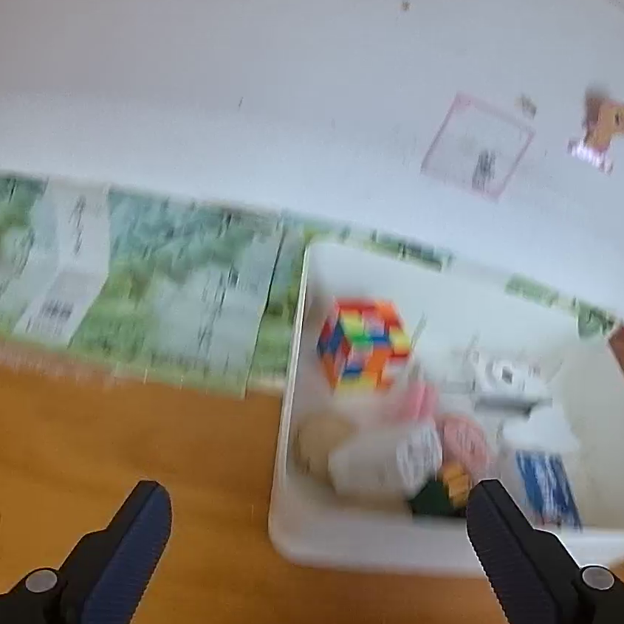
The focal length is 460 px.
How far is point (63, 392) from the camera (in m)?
0.307
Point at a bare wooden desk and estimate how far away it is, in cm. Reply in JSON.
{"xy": [55, 501], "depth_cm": 25.2}
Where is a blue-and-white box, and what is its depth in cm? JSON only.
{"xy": [549, 489], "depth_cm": 31.7}
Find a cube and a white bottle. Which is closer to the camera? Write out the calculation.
Cube: at (362, 343), depth ≈ 34.2 cm
White bottle: at (387, 458), depth ≈ 26.7 cm
Depths: 26.7 < 34.2
Answer: white bottle
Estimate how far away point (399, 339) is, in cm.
35.6
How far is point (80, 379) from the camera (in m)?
0.319
